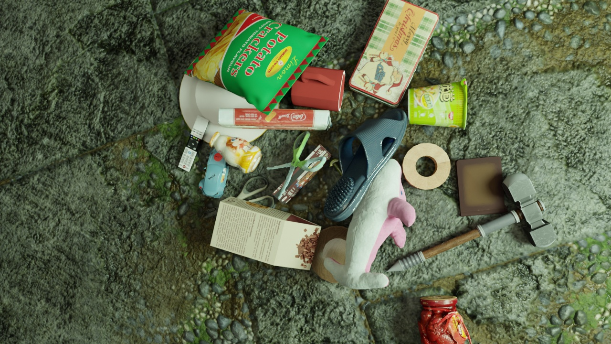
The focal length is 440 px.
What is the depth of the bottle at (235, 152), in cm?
92.5
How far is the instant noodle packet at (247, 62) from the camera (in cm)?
88.5
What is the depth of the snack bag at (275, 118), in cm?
89.6
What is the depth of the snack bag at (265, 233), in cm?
90.1
